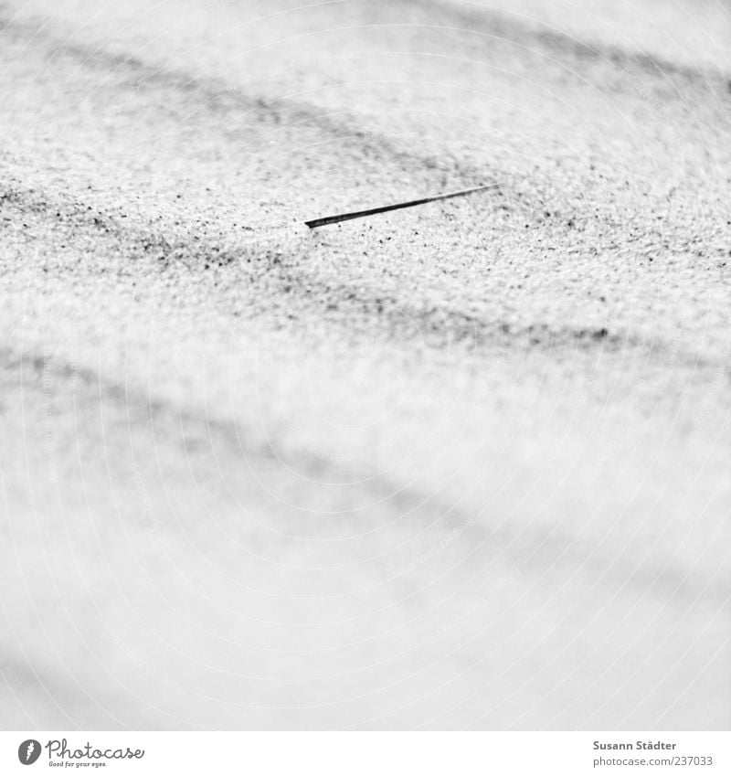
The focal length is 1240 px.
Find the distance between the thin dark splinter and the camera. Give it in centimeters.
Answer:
38.1 centimeters
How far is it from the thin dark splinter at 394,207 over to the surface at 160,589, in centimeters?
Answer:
13.8 centimeters
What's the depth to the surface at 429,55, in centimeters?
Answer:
39.3 centimeters
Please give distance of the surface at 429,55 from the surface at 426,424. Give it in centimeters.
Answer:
11.8 centimeters
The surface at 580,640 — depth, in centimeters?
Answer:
37.6 centimeters
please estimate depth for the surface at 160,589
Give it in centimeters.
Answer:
38.0 centimeters
